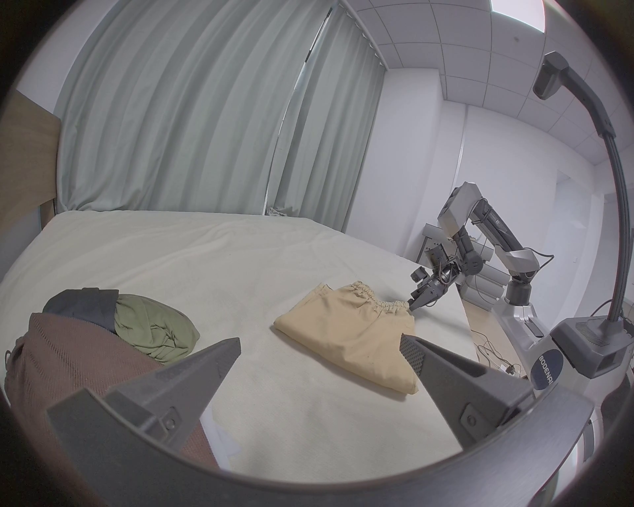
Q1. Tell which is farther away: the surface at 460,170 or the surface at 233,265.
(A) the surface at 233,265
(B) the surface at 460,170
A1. (B)

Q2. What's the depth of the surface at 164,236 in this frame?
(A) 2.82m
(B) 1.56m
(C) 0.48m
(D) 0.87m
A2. (C)

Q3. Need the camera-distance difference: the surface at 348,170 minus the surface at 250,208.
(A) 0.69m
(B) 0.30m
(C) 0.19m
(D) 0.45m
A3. (A)

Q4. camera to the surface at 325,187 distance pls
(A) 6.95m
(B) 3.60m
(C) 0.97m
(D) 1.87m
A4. (D)

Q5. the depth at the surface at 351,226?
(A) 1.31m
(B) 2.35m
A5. (B)

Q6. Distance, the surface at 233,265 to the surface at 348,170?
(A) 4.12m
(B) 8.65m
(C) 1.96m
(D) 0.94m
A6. (C)

